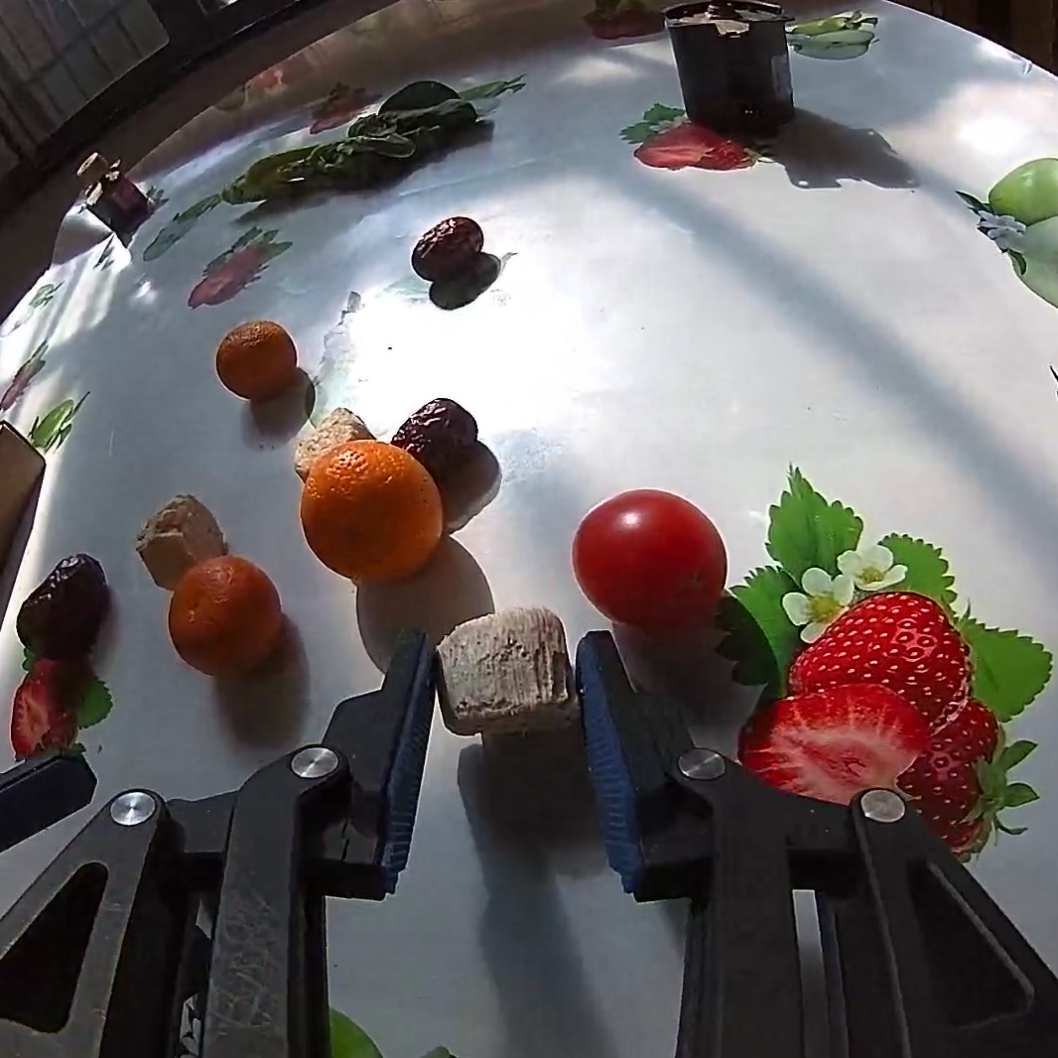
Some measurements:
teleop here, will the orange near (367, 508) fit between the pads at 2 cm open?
no
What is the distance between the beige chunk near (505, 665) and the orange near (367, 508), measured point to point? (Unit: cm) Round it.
5
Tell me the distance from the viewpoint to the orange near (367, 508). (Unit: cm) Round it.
14
